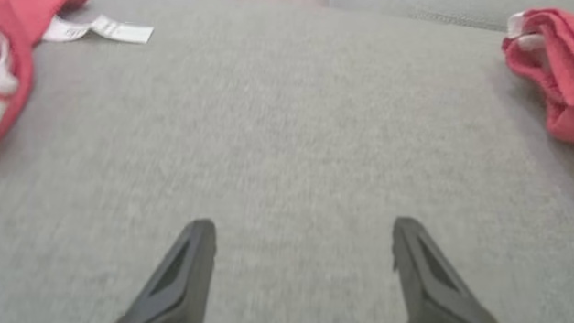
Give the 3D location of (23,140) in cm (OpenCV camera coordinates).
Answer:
(-11.4, -0.9, 19.7)

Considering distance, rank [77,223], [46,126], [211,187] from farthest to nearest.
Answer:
[46,126] → [211,187] → [77,223]

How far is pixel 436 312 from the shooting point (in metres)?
0.07

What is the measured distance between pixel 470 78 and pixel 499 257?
0.15 meters

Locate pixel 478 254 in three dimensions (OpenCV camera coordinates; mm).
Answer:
(74, 36, 169)

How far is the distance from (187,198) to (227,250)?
30 millimetres

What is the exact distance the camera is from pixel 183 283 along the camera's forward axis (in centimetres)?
8.1

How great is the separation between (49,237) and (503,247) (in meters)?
0.17

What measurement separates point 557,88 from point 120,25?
263mm

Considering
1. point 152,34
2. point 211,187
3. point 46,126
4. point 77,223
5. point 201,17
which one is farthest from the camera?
point 201,17

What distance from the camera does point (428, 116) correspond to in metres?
0.24

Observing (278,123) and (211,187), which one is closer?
(211,187)

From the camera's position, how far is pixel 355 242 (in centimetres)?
16.8

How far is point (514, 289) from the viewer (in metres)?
0.16

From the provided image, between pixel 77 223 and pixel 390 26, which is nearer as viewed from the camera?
pixel 77 223

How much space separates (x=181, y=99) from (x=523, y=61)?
0.20 meters

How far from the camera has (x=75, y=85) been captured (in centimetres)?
23.6

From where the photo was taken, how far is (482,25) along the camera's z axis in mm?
588

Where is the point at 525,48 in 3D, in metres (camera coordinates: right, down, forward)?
(0.141, -0.067, 0.265)

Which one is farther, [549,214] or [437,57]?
[437,57]

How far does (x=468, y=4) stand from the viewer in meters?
0.60

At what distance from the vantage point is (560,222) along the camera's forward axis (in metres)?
0.19

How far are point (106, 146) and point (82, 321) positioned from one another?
84mm
